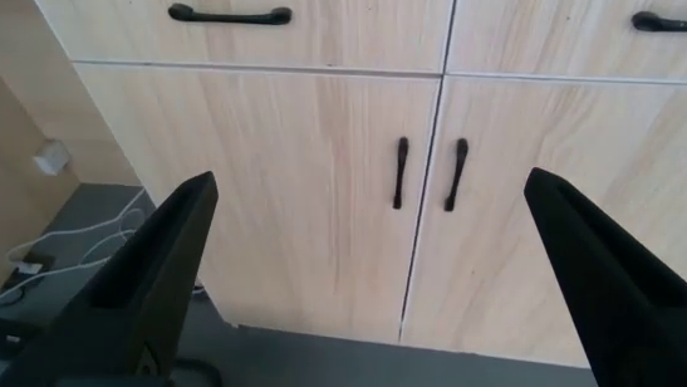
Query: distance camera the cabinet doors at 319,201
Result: 25.6 in
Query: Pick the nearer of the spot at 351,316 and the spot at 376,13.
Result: the spot at 376,13
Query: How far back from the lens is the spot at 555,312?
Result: 32.7 in
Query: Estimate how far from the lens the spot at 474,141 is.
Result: 20.6 in
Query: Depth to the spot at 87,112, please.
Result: 50.0 in
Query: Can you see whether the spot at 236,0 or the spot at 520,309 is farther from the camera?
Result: the spot at 520,309
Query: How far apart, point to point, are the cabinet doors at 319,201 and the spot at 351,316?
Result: 16.9 in
